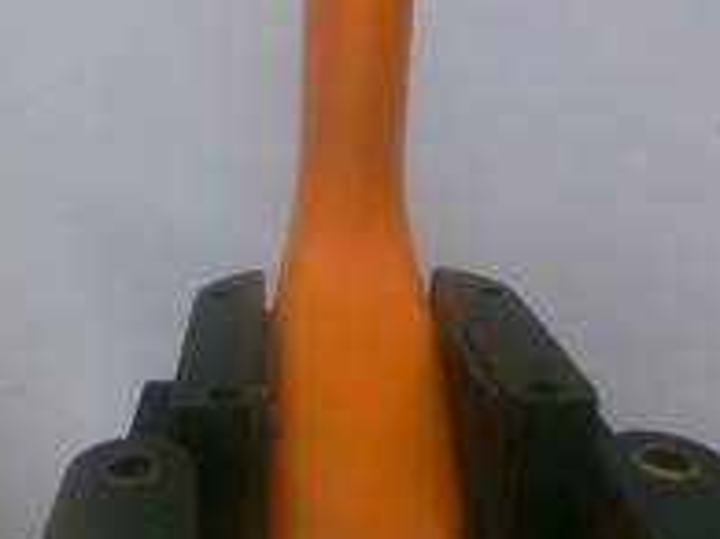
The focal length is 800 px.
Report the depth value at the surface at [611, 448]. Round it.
7 centimetres.
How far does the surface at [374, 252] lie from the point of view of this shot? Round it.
9 centimetres.
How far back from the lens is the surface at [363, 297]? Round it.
9 centimetres.
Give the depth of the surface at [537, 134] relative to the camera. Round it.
23 centimetres.
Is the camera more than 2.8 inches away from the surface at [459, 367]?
Yes.
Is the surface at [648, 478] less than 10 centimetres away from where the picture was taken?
Yes.
